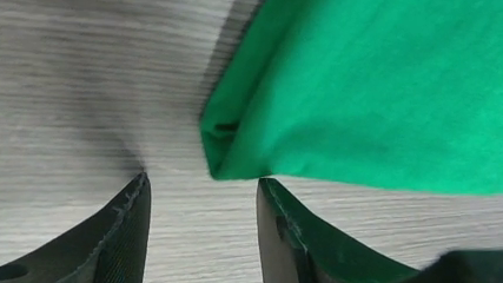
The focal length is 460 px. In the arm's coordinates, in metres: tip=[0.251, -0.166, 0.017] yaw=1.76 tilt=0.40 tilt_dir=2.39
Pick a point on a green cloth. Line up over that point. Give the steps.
Green cloth: pixel (416, 57)
Spot straight below the gripper: (199, 171)
Offset right in the image ≈ 0.068 m
Offset up in the image ≈ 0.037 m
Image right, in the arm's axes = (cos(yaw), sin(yaw)) = (cos(1.76), sin(1.76)) = (-0.188, 0.982)
Image up, in the arm's axes = (-sin(yaw), cos(yaw)) = (-0.982, -0.188)
Move = offset right × image right + offset up × image up = 0.068 × (-0.188, 0.982) + 0.037 × (-0.982, -0.188) = (-0.049, 0.060) m
New position = tip + move = (0.251, -0.166) + (-0.049, 0.060) = (0.202, -0.106) m
Length of the move = √((-0.049)² + 0.060²) = 0.077 m
Already lined up (within 0.02 m)? 0.077 ≥ 0.02, so no
